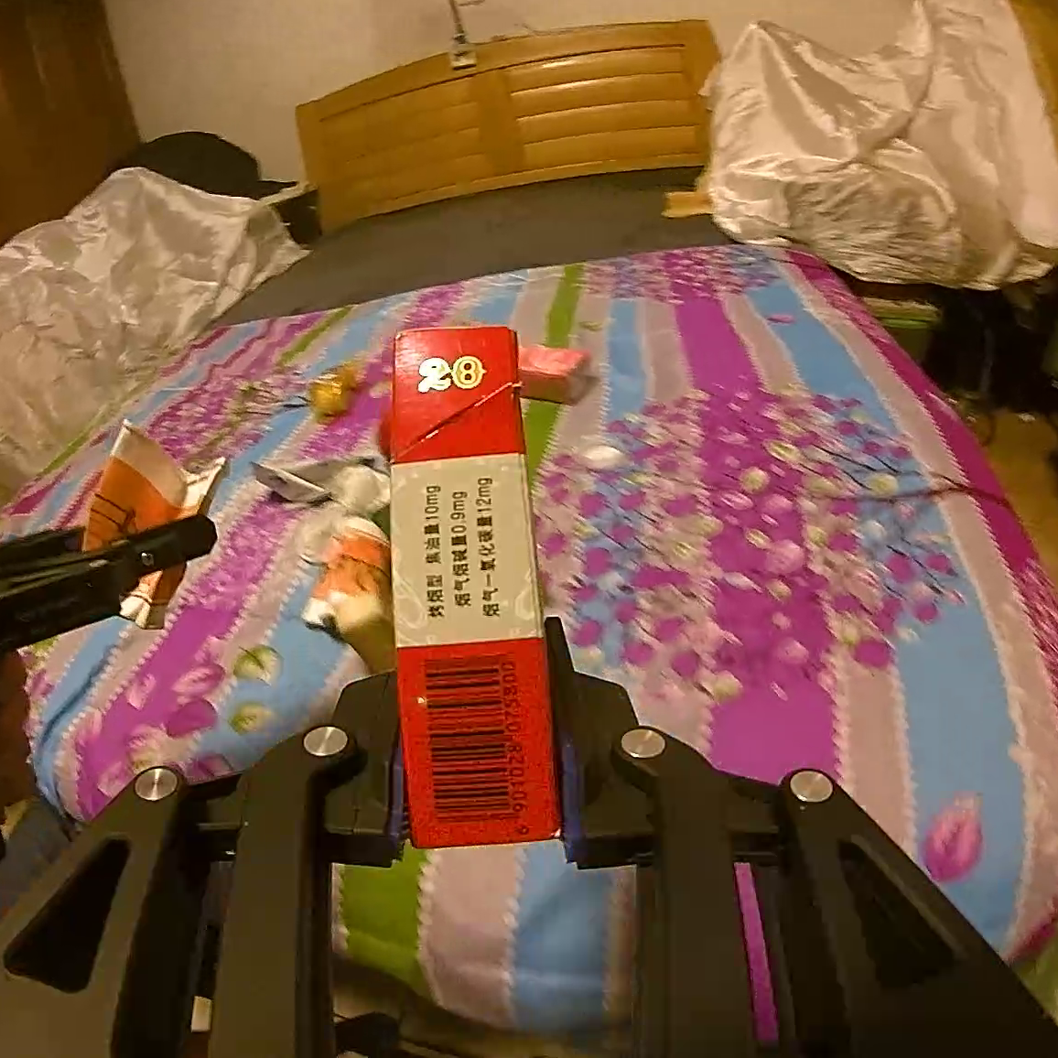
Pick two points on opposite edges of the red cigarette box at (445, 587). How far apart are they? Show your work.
Real size ≈ 2.2 cm
Opposite edges: (392, 591), (538, 581)
Apparent size = √((538 - 392)² + (591 - 581)²) = 146 px
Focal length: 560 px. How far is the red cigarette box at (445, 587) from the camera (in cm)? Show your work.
Distance = focal length × real size / apparent size = 560 × 2.2 / 146 = 8.4 cm
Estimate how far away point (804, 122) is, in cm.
96.1
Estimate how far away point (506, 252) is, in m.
1.144
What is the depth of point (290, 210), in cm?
174.4
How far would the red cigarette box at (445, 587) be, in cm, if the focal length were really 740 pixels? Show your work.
Distance = focal length × real size / apparent size = 740 × 2.2 / 146 = 11.2 cm
